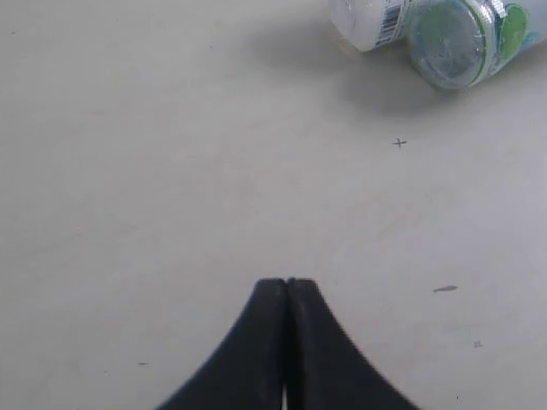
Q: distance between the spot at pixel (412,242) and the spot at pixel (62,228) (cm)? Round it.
20
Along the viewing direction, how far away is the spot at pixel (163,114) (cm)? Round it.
35
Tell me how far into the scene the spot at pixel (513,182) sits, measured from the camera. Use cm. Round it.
33
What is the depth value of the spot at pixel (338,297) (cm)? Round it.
28
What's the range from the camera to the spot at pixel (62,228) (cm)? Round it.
30
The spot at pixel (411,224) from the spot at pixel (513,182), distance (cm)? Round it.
8
